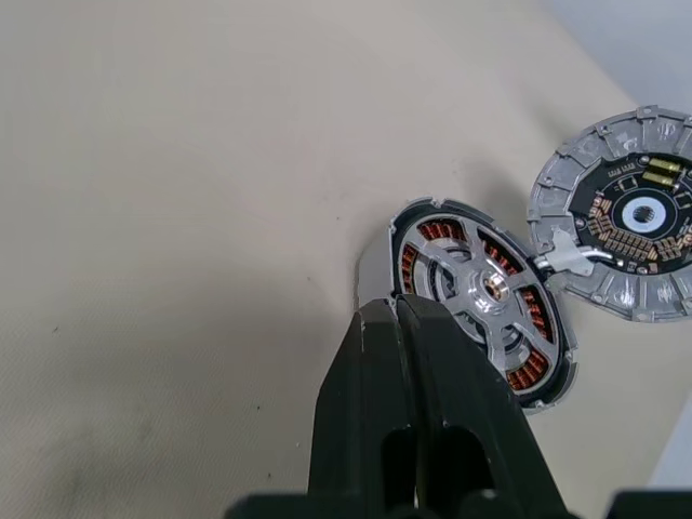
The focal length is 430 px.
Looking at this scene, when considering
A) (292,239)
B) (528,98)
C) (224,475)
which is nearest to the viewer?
(224,475)

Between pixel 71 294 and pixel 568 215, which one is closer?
pixel 71 294

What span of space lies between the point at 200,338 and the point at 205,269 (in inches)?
0.91

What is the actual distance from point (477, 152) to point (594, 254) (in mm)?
113

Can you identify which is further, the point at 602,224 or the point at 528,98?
the point at 528,98

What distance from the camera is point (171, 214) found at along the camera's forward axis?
139mm

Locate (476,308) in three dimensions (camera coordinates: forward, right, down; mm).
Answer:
(161, 49, 18)

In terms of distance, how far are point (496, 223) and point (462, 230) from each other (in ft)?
0.061

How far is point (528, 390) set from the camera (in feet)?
0.510

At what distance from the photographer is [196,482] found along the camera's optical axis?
0.350 ft

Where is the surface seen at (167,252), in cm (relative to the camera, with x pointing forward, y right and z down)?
(13.2, -5.5, -0.3)

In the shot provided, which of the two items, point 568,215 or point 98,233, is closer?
point 98,233

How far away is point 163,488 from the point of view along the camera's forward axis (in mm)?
103

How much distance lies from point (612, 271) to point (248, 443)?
154mm

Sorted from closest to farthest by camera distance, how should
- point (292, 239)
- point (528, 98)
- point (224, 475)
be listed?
1. point (224, 475)
2. point (292, 239)
3. point (528, 98)

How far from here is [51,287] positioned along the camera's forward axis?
0.366 feet

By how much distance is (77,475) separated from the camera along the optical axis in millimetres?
97

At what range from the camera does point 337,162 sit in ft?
0.639

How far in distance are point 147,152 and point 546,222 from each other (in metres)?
0.163

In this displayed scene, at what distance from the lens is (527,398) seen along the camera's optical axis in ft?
0.503

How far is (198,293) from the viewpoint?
131 mm

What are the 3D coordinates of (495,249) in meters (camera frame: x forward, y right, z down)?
(0.181, 0.063, -0.006)

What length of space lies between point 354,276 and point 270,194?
4.5 cm
